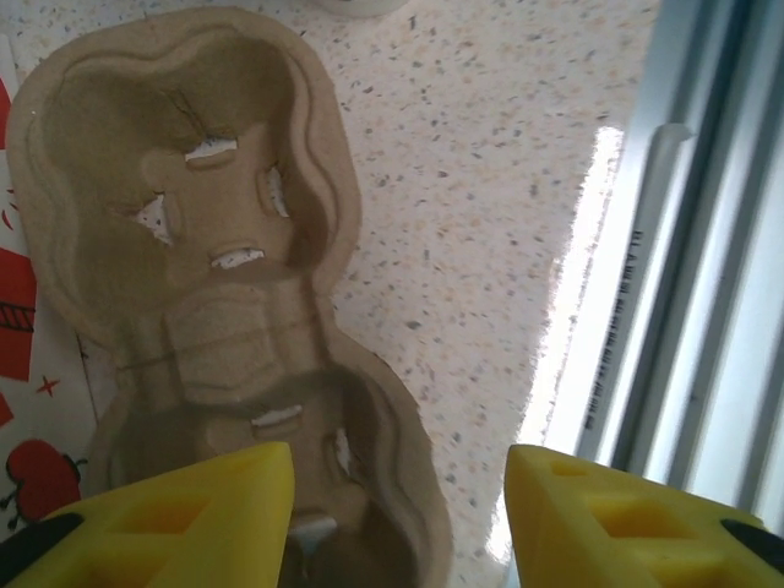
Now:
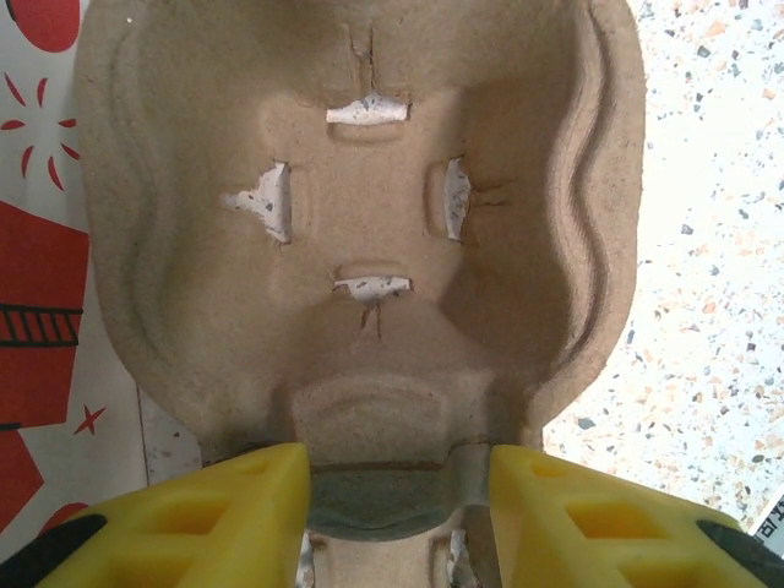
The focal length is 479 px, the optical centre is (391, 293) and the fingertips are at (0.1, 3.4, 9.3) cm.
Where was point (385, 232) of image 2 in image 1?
[236, 221]
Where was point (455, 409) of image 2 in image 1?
[278, 303]
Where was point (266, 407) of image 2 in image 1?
[157, 332]
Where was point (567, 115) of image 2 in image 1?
[294, 108]
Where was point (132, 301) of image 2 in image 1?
[55, 272]
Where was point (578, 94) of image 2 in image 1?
[297, 96]
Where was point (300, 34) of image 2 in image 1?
[143, 105]
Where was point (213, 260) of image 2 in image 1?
[111, 247]
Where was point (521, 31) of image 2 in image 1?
[269, 74]
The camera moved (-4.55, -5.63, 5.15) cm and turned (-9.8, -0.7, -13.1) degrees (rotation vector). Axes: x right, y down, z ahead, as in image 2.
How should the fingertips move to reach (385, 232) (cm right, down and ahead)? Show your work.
Match in image 1: (236, 221)
Lens distortion: small
With the camera's turn undone = (236, 221) rotated by (9.8, 0.7, 13.1) degrees = (266, 100)
Parallax in y = 100 - 232 = -132 px
Pixels from centre = 100 - 293 = -193 px
Depth = (focal length * move down - pixels from centre * move ahead) / parallax = (479 * (-5.63) - (-193) * 5.15) / (-132) = (-2696.77 - (-993.95)) / (-132) = -1702.82 / (-132) = 12.9 cm
Right of the camera = (x - centre x) * depth / focal length = (385 - 391) * 12.9 / 479 = -0.2 cm
Down from the camera = (y - centre y) * depth / focal length = (232 - 293) * 12.9 / 479 = -1.6 cm
Offset = (right, down, depth) - fingertips = (-0.2, -1.6, 12.9) - (0.1, 3.4, 9.3) = (-0.3, -5.0, 3.6) cm
Between the fingers? no
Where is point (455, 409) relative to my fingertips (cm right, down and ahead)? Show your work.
Match in image 1: (278, 303)
Lens distortion: small
With the camera's turn undone = (278, 303) rotated by (9.8, 0.7, 13.1) degrees = (293, 196)
Parallax in y = 196 - 409 = -213 px
Pixels from centre = 196 - 293 = -97 px
Depth = (focal length * move down - pixels from centre * move ahead) / parallax = (479 * (-5.63) - (-97) * 5.15) / (-213) = (-2696.77 - (-499.55)) / (-213) = -2197.22 / (-213) = 10.3 cm
Right of the camera = (x - centre x) * depth / focal length = (455 - 391) * 10.3 / 479 = 1.4 cm
Down from the camera = (y - centre y) * depth / focal length = (409 - 293) * 10.3 / 479 = 2.5 cm
Offset = (right, down, depth) - fingertips = (1.4, 2.5, 10.3) - (0.1, 3.4, 9.3) = (1.3, -0.9, 1.0) cm
Between the fingers? maybe
